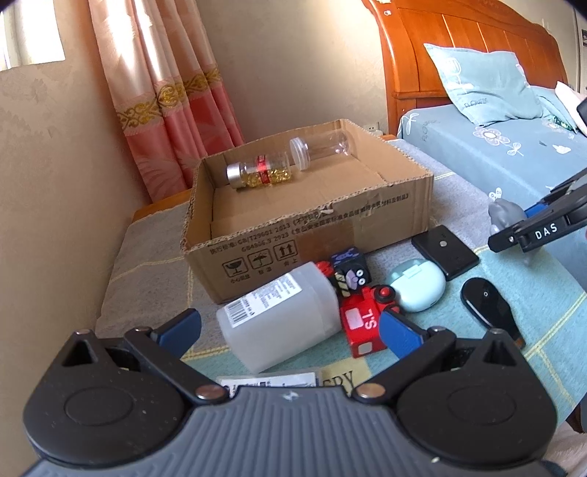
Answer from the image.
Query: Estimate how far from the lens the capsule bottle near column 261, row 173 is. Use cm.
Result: Approx. 38.9 centimetres
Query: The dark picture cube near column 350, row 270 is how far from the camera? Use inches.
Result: Approx. 8.7 inches
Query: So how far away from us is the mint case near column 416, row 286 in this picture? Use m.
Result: Approx. 0.217 metres
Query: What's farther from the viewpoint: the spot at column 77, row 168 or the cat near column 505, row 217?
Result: The spot at column 77, row 168
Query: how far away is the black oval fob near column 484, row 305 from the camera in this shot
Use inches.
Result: Approx. 7.6 inches
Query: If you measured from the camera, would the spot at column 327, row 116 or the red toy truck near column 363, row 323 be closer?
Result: The red toy truck near column 363, row 323
